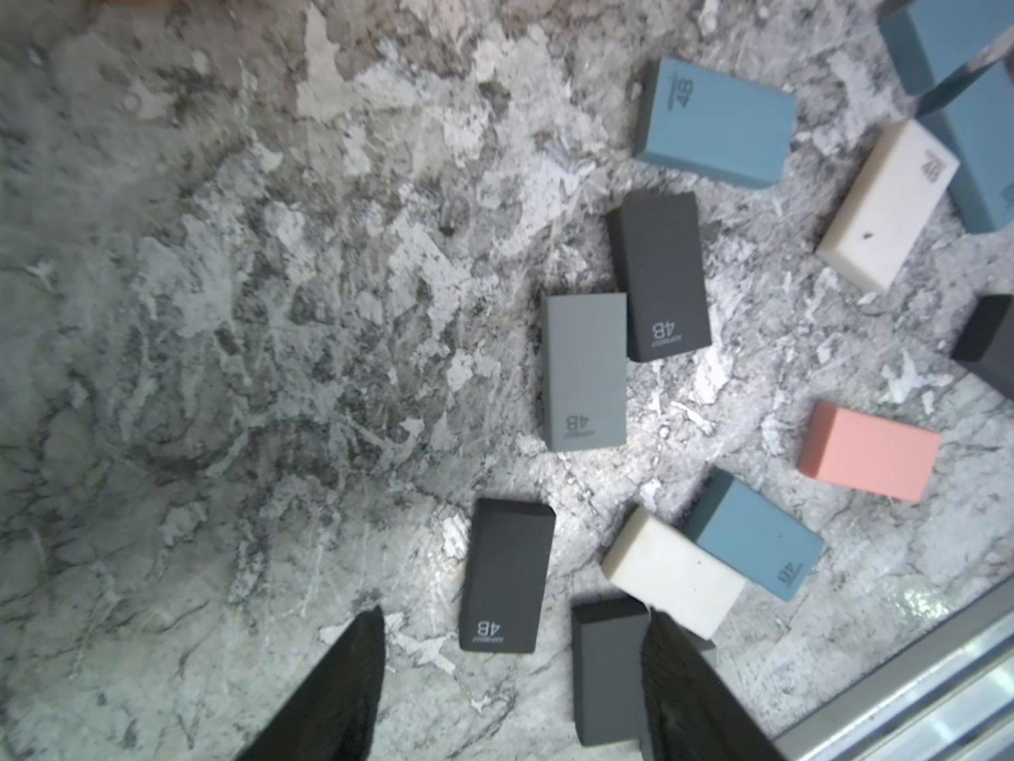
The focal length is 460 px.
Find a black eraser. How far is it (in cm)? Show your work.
Position in the image: (506, 575)
Edges: (496, 653), (515, 499)
Span in the image = √((515 − 496)² + (653 − 499)²) = 155 px
Physical span ≈ 4.6 cm
Distance from the camera = focal length × physical span / span in the image = 460 × 4.6 / 155 = 13.7 cm
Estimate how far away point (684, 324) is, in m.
0.139
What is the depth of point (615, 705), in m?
0.078
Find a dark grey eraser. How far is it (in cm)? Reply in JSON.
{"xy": [609, 667], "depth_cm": 8.1}
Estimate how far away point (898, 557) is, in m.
0.176
